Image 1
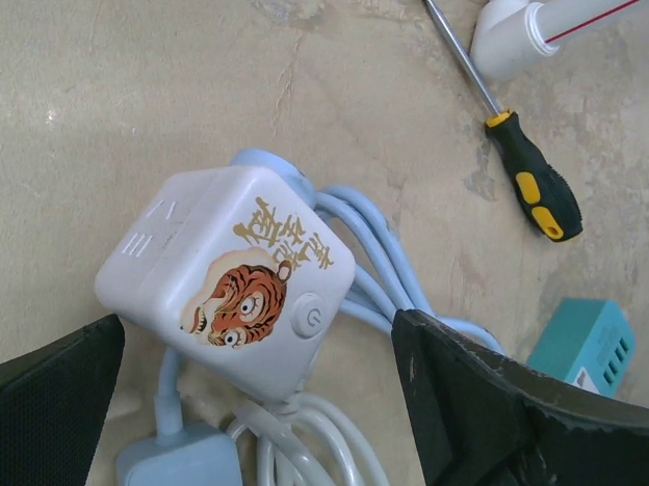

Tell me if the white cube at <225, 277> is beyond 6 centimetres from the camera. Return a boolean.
true
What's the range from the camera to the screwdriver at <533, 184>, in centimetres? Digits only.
31.1
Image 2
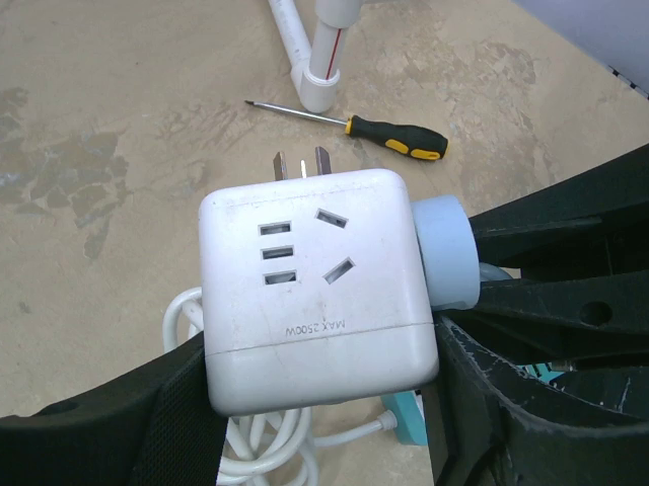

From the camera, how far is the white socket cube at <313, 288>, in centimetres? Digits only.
10.4
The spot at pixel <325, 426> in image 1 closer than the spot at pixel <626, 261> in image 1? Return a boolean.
true
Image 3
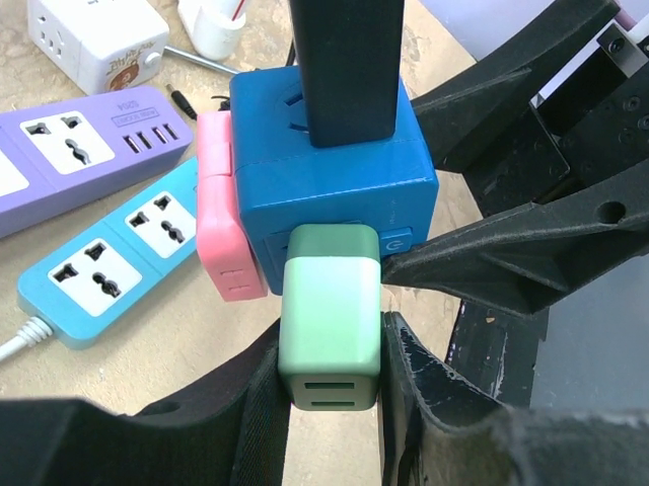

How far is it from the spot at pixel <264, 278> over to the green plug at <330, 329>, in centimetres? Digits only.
5.4
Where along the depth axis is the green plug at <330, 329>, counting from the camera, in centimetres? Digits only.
10.9
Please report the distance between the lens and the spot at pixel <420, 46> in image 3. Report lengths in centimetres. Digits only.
55.3
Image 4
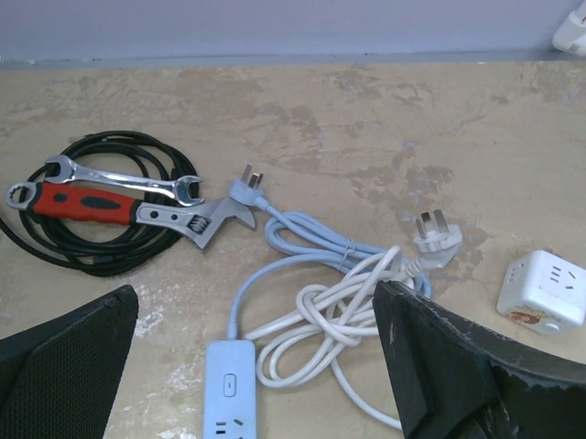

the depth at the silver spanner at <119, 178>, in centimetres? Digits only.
41.7
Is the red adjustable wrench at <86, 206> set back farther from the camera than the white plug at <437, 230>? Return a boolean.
true
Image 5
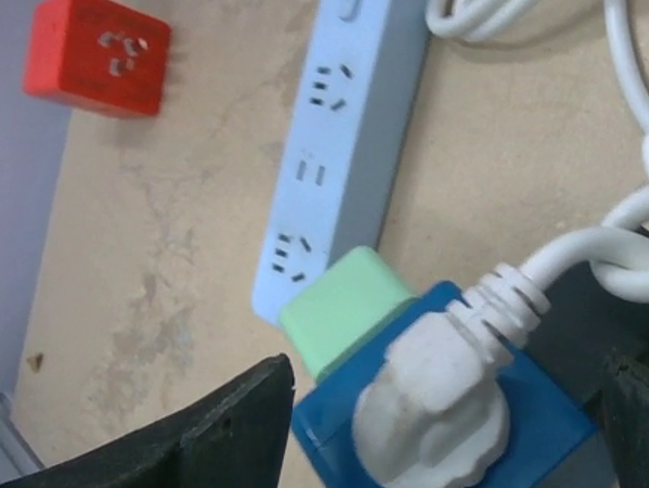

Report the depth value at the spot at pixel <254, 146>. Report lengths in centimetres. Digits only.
35.1
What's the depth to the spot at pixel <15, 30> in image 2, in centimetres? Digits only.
41.3
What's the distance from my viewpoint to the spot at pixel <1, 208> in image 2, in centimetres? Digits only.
34.9
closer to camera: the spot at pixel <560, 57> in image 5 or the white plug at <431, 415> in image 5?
white plug at <431, 415> in image 5
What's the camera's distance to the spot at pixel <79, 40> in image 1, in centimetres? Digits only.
17.8
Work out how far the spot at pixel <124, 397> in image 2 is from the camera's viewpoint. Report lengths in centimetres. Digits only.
8.2
